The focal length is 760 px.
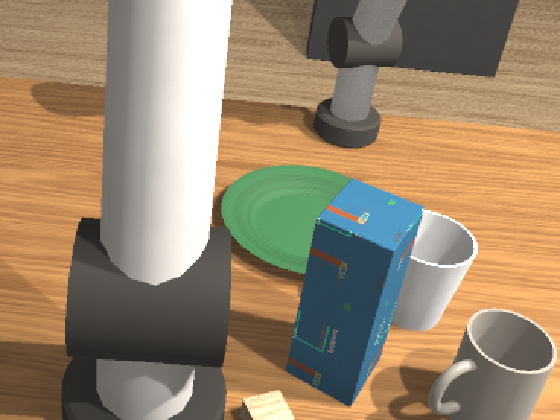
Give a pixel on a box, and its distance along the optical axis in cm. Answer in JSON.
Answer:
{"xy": [352, 288], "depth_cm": 65.2}

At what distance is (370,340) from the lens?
2.226ft

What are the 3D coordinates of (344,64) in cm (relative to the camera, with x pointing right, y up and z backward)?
(8.5, 19.1, -100.5)

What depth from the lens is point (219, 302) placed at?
55.3 centimetres

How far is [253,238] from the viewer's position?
87.5 centimetres

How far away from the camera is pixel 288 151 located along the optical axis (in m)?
1.052

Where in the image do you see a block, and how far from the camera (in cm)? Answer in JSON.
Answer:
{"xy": [267, 417], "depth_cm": 67.2}

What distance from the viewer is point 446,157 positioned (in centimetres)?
109.5

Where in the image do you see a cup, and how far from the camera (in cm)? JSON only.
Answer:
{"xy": [431, 279], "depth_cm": 75.8}

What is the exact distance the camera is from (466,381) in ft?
2.293

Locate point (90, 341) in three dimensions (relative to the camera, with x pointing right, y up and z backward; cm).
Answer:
(-13.7, -9.5, -55.0)

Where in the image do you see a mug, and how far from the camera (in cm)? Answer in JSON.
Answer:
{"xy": [489, 385], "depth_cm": 68.2}

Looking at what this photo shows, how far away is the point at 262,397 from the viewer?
0.687m

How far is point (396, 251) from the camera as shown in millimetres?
624
